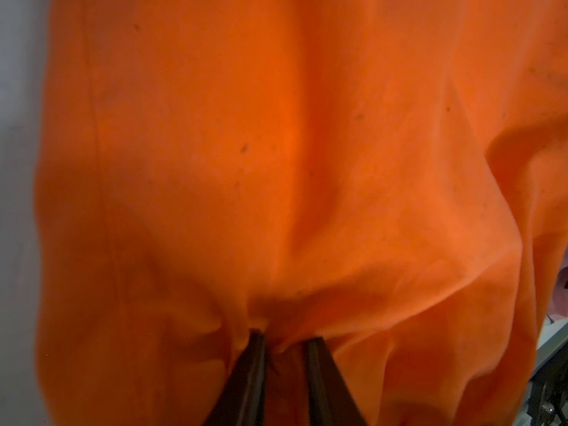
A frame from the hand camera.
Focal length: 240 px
From the lens, pixel (197, 173) is about 7 cm away.
Of pixel (557, 349) and pixel (214, 359), the more remote from the camera is pixel (557, 349).
Of pixel (553, 27) and pixel (240, 63), the shallower in depth is pixel (240, 63).
The distance from the camera to pixel (230, 154) is 7 cm.
